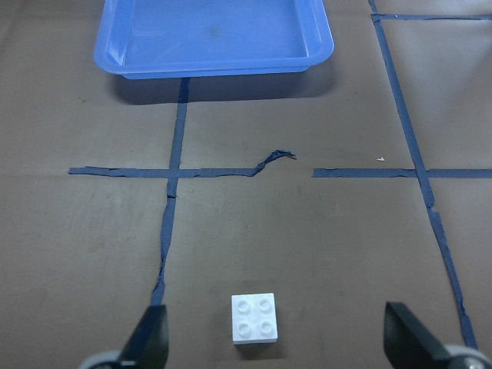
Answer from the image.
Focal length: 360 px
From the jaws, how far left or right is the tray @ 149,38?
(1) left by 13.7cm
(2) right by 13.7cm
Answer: 1
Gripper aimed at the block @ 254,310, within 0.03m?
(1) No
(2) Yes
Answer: 1
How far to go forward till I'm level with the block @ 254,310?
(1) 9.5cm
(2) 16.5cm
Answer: 1
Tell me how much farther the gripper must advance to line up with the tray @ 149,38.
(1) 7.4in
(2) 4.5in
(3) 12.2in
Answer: 3
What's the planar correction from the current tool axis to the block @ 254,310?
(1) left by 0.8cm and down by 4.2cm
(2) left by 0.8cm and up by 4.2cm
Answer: 1
